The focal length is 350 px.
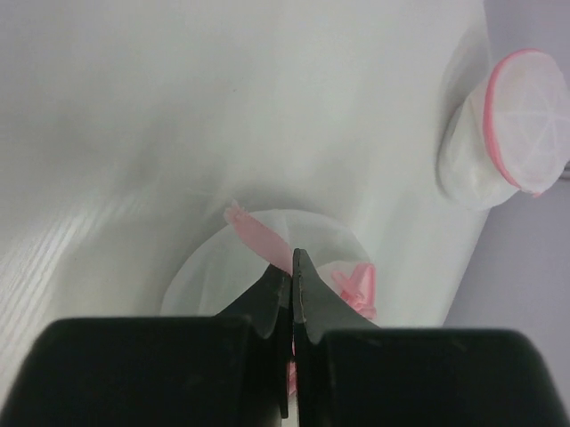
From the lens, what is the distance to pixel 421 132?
1.290 feet

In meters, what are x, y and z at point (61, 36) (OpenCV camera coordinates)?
(-0.094, -0.073, 0.142)

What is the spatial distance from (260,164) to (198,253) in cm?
7.2

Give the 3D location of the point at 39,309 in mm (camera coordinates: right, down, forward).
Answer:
(-116, 44, 160)

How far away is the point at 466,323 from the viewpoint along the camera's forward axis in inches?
1.33

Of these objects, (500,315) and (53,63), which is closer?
(53,63)

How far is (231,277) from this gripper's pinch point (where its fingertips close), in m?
0.089

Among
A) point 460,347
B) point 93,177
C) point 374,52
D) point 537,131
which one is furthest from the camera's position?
point 537,131

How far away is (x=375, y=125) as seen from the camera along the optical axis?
1.062 ft

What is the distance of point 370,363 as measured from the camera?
31 mm

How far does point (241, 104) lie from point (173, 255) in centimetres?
10.0

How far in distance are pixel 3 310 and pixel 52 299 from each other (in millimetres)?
18

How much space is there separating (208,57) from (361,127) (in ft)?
0.524

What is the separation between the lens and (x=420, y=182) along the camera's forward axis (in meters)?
0.422

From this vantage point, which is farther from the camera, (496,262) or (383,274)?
(496,262)

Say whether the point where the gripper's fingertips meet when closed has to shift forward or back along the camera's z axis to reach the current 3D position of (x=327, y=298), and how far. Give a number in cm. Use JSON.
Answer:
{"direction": "back", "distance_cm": 5.8}

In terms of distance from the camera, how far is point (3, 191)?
0.140 meters

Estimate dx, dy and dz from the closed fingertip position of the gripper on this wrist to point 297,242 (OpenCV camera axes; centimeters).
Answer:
(0.5, 0.2, 11.7)

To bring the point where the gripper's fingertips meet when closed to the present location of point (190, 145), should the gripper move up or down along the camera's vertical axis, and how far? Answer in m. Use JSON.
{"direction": "up", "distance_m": 0.058}

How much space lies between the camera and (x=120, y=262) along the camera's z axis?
7.17 inches

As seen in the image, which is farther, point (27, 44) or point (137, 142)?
point (137, 142)

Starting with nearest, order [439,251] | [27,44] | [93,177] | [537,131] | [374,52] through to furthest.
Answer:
[27,44]
[93,177]
[374,52]
[537,131]
[439,251]

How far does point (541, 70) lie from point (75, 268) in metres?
0.483

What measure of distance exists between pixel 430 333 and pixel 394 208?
0.372 metres

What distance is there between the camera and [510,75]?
14.88 inches

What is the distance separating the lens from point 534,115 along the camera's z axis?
1.249ft

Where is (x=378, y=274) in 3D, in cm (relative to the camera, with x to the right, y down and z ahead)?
(10.3, 7.0, 40.0)
